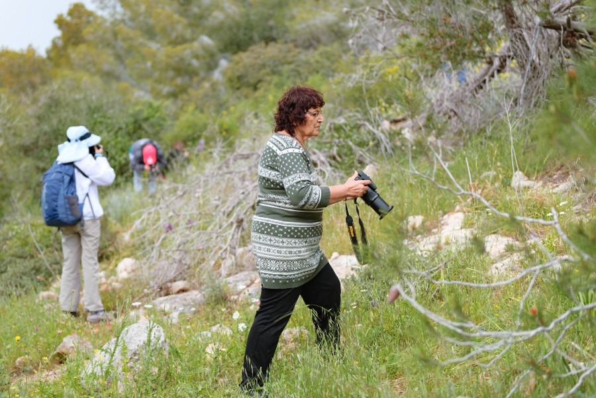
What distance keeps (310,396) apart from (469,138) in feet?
13.5

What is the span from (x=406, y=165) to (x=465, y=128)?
2.46ft

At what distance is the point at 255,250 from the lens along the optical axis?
124 inches

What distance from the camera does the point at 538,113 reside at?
5.17 m

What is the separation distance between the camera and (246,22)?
2302cm

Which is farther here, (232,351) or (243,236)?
(243,236)

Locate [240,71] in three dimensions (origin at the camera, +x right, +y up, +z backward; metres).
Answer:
(-1.79, 3.93, -17.97)

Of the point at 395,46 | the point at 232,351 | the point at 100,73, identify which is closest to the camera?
the point at 232,351

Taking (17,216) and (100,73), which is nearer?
(17,216)

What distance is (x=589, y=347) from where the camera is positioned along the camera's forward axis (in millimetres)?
2559

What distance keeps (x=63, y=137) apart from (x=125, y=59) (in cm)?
1962

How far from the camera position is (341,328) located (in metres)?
3.46

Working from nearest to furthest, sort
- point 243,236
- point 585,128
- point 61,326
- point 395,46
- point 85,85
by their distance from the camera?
point 585,128 < point 61,326 < point 243,236 < point 395,46 < point 85,85

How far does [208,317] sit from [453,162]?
2.79 meters

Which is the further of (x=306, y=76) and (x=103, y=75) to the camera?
(x=103, y=75)

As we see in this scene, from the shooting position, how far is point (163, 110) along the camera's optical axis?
47.3 ft

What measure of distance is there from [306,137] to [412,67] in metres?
4.70

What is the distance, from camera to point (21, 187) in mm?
10484

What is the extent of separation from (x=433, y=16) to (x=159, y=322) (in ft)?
12.8

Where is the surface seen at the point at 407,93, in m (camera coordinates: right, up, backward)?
(0.65, 0.63, -3.47)

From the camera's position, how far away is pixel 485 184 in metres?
5.14

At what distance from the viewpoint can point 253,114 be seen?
10844mm

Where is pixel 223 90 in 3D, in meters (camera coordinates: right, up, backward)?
(-2.39, 3.48, -18.61)
